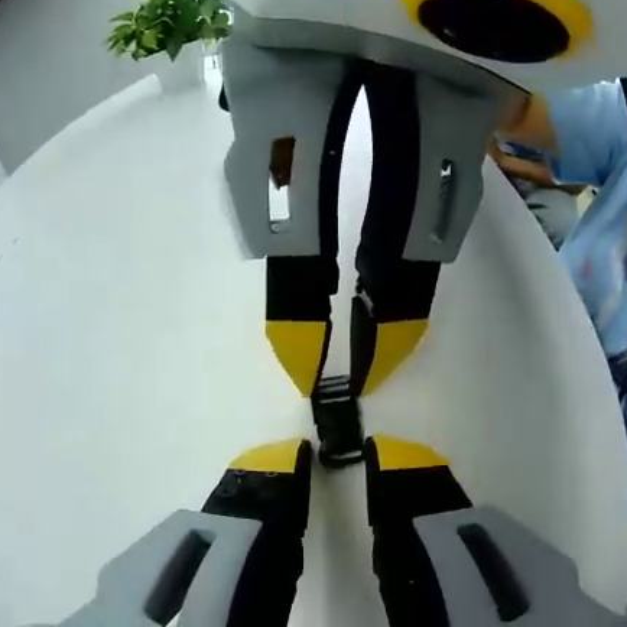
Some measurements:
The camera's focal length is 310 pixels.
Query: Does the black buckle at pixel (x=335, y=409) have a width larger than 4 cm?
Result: no
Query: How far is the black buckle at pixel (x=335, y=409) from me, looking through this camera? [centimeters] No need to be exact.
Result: 12
